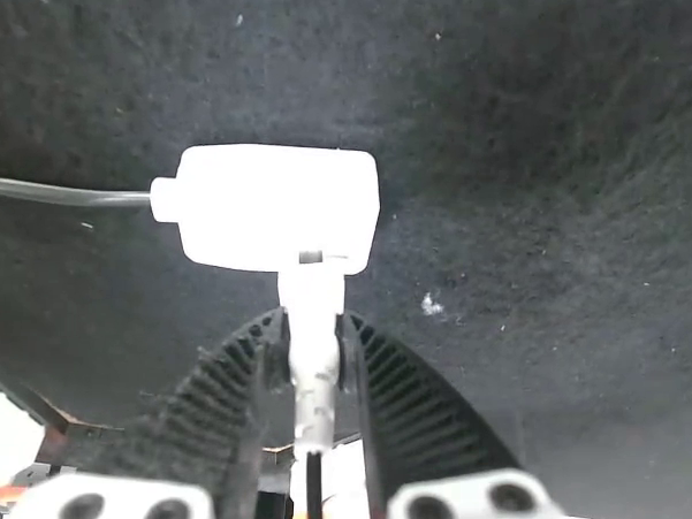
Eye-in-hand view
Input: I want to know how far the white outlet socket @ (274, 205) is from pixel (638, 367). In mm, please. Format: JSON
Output: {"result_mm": 163}
Input: Which has the lower depth value, pixel (638, 367) or pixel (104, 203)? Format: JSON
Output: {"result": "pixel (104, 203)"}
Input: How far off is the white two-prong plug @ (312, 288) from whoever took this picture in mm? Format: JSON
Output: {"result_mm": 129}
Input: Give me the range from the camera to the white outlet socket @ (274, 205). In mm, please. Format: JSON
Output: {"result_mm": 125}
